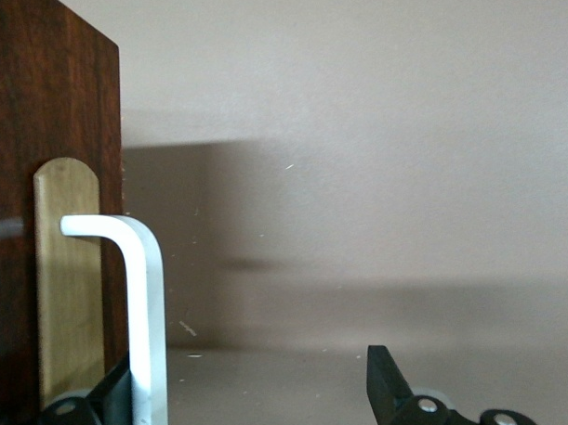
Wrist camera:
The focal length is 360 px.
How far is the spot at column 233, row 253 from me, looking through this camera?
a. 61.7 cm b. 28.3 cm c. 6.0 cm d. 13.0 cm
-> b
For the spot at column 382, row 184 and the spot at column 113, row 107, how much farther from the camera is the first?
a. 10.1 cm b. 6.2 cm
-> a
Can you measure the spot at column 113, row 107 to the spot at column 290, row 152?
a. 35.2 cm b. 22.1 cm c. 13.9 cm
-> c
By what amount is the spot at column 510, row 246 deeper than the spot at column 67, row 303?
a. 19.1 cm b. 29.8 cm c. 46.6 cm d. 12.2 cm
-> d
